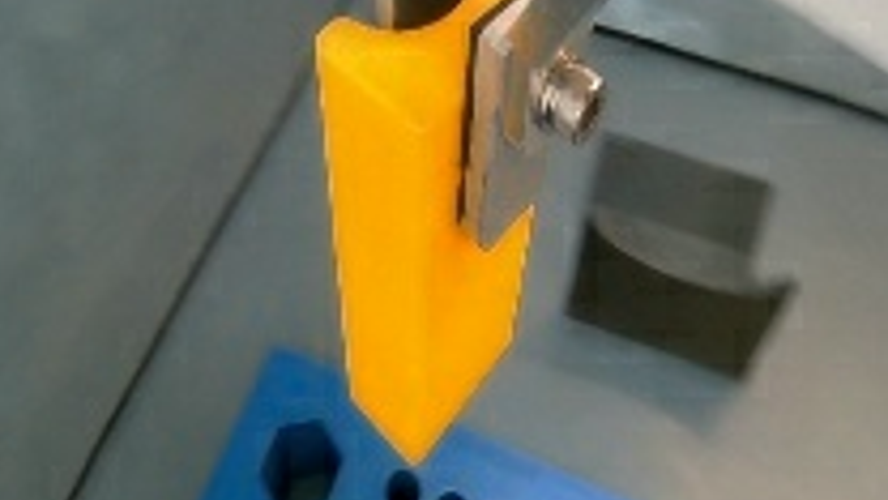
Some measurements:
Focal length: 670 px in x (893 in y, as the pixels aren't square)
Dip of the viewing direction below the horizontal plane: 49 deg
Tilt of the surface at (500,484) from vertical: 90 deg
